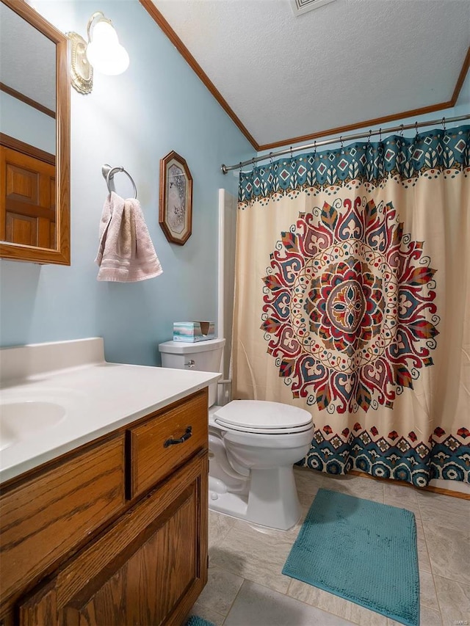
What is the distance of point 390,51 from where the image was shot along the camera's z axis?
5.45ft

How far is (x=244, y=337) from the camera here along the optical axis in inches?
84.9

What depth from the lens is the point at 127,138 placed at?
1352 mm

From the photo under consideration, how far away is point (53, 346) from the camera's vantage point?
1022mm

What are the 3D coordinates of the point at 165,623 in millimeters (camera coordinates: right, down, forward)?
(-178, 795, 806)

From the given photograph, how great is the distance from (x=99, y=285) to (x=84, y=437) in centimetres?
80

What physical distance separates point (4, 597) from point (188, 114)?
2010 mm

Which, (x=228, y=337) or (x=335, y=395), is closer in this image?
(x=335, y=395)

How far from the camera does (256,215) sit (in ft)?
6.98

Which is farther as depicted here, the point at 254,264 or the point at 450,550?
the point at 254,264

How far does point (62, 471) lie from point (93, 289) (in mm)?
810

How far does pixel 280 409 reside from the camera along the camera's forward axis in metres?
1.61

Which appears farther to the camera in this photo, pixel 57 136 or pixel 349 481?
pixel 349 481

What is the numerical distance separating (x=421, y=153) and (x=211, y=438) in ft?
6.35

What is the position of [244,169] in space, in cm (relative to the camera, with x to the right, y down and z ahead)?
(7, -107, 236)

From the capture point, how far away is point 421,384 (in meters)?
1.74

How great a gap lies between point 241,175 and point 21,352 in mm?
1779

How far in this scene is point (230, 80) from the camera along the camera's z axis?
1.87 m

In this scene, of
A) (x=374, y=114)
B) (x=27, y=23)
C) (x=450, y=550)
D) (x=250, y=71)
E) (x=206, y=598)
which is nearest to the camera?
(x=27, y=23)

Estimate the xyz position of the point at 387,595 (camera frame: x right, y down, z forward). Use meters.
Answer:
(0.54, 1.00, 1.11)

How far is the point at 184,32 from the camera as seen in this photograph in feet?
5.18

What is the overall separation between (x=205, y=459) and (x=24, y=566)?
1.79 feet

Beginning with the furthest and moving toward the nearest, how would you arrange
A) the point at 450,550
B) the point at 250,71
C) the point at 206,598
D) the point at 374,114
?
the point at 374,114 > the point at 250,71 > the point at 450,550 > the point at 206,598
